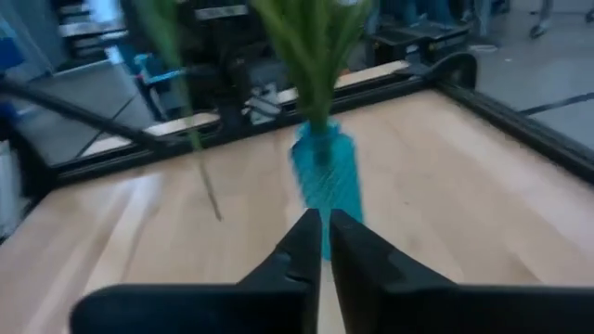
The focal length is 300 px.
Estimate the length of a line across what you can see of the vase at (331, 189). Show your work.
Real size ≈ 4.8 cm
Opposite edges: (301, 193), (359, 187)
Size in pixels = sqrt((359 - 301)^2 + (193 - 187)^2) = 58 px
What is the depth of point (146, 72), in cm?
232.6
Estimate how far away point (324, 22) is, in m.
0.163
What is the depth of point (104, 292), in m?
0.034
